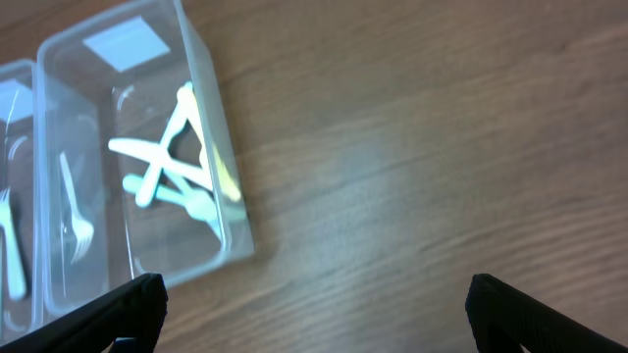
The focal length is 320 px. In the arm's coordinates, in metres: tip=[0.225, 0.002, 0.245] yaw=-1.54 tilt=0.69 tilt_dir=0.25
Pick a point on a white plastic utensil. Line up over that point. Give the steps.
White plastic utensil: at (81, 226)
Going straight down, the gripper lands at: (353, 263)
Error right in the picture: about -0.349 m
Error up in the picture: about 0.040 m
Picture right, in the arm's axes = (cos(yaw), sin(yaw)) = (cos(-1.54), sin(-1.54)) = (0.031, -1.000)
Picture up, in the arm's axes = (-sin(yaw), cos(yaw)) = (1.000, 0.031)
Move = error right * picture right + error up * picture up = -0.349 * (0.031, -1.000) + 0.040 * (1.000, 0.031) = (0.029, 0.350) m
Target = tip + move = (0.225, 0.002) + (0.029, 0.350) = (0.254, 0.352) m
Length of the move = sqrt(0.029^2 + 0.350^2) = 0.351 m
Lined up before moving (within 0.02 m)? 0.351 >= 0.02, so no
